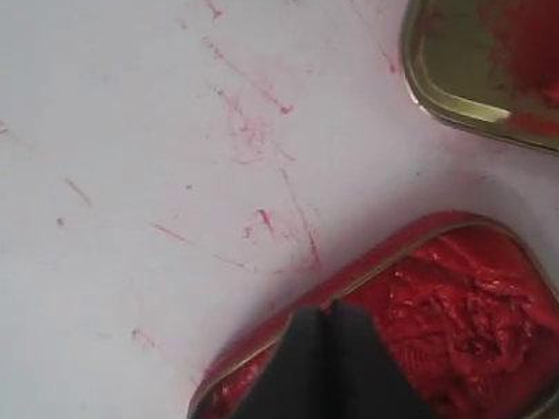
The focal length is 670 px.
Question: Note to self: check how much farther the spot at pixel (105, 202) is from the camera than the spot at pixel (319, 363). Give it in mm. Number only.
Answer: 142

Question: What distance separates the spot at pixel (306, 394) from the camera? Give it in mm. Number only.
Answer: 87

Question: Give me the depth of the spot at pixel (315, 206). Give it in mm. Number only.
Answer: 239

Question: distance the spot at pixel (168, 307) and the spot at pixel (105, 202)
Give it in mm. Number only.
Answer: 43

